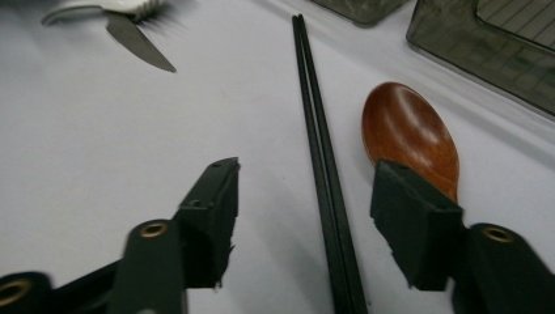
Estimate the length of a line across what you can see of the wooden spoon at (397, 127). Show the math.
True size ~ 4.9 cm
Edge pixels: (362, 110), (458, 157)
Size in pixels = sqrt((458 - 362)**2 + (157 - 110)**2) = 107 px
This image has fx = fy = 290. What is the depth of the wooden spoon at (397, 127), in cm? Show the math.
Distance from the camera = focal length * true size / size in pixels = 290 * 4.9 / 107 = 13.3 cm
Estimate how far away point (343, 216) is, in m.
0.13
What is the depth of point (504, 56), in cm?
14.9
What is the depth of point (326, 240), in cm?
12.7
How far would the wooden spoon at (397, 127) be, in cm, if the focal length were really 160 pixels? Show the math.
Distance from the camera = focal length * true size / size in pixels = 160 * 4.9 / 107 = 7.3 cm
